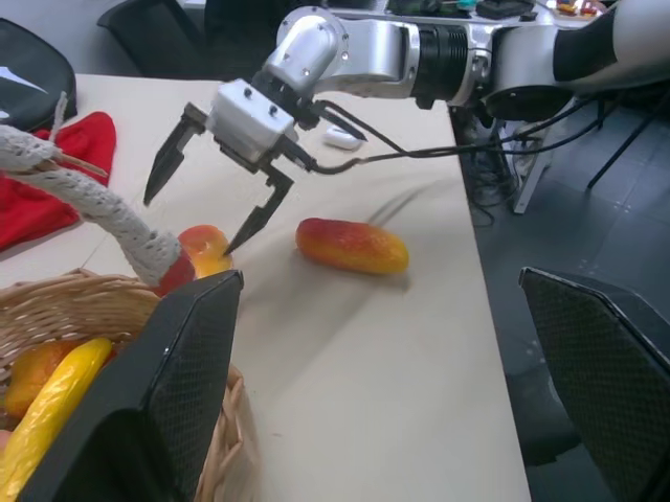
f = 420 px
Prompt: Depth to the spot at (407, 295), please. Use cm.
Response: 37.2 centimeters

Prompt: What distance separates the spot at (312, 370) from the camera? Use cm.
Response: 31.5 centimeters

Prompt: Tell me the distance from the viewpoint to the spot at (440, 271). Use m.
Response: 0.394 meters

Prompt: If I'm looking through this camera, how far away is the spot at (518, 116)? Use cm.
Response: 35.6 centimeters

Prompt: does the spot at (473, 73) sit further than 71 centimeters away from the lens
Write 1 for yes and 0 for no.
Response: 0

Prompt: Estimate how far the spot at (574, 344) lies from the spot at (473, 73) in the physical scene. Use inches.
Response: 12.5 inches

